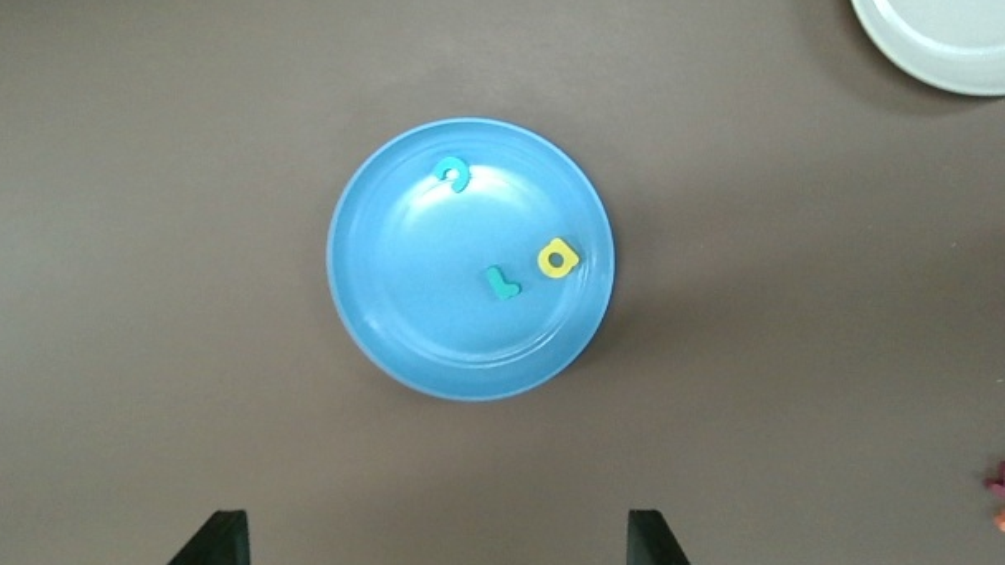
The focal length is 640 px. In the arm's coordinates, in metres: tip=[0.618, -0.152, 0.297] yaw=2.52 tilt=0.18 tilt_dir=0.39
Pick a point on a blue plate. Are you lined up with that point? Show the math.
Blue plate: at (470, 256)
Going straight down, the gripper lands at: (508, 265)
Error right in the picture ~ -0.027 m
Error up in the picture ~ 0.007 m
Picture right, in the arm's axes = (cos(yaw), sin(yaw)) = (cos(2.52), sin(2.52)) = (-0.813, 0.582)
Picture up, in the arm's axes = (-sin(yaw), cos(yaw)) = (-0.582, -0.813)
Move = error right * picture right + error up * picture up = -0.027 * (-0.813, 0.582) + 0.007 * (-0.582, -0.813) = (0.018, -0.021) m
New position = tip + move = (0.618, -0.152) + (0.018, -0.021) = (0.636, -0.173) m
Length of the move = sqrt(0.018**2 + (-0.021)**2) = 0.028 m
Lined up (within 0.02 m)? 0.028 >= 0.02, so no
